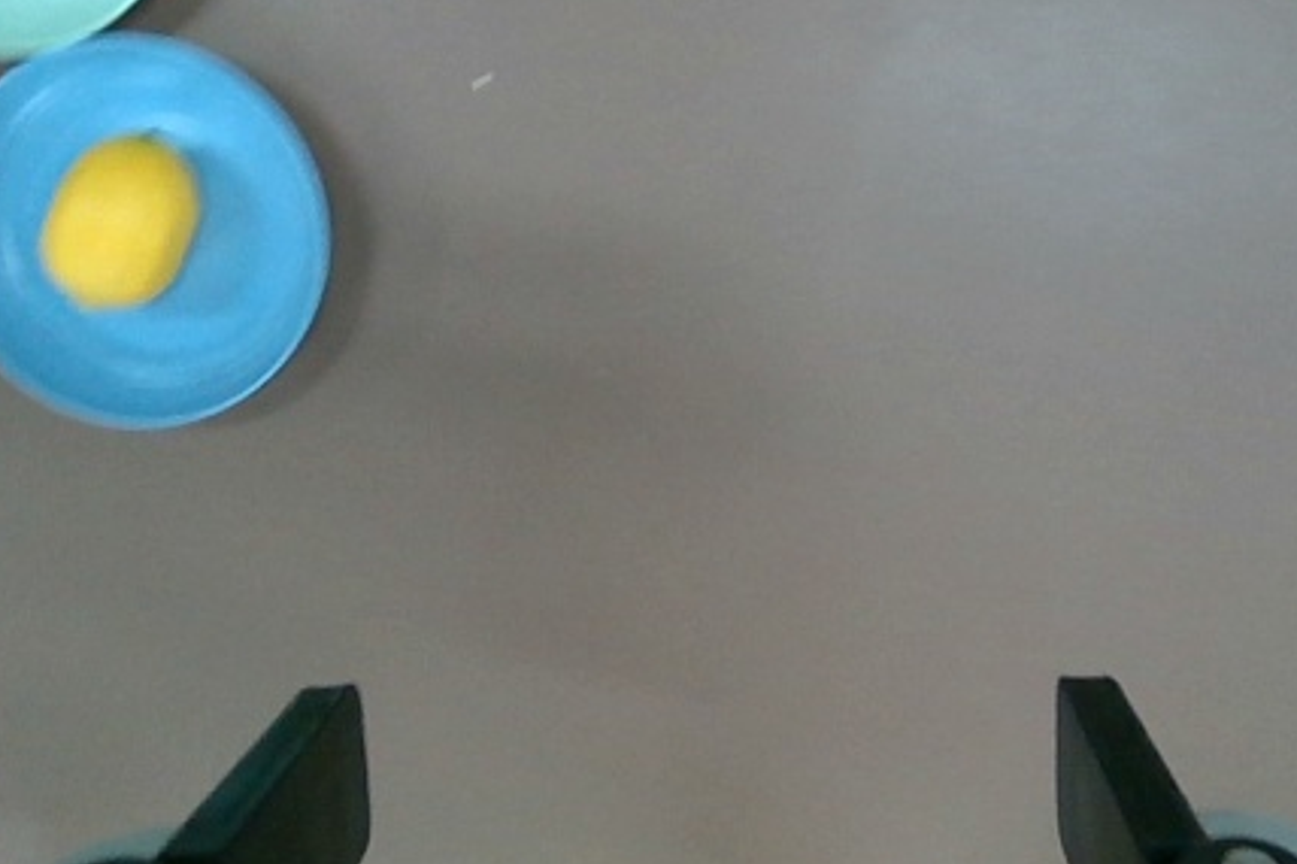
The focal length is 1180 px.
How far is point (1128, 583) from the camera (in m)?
0.64
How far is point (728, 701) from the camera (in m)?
0.65
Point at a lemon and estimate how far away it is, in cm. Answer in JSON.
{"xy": [125, 210], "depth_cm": 56.2}
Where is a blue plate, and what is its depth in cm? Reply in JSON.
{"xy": [180, 359], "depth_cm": 61.8}
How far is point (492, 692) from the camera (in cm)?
65.1
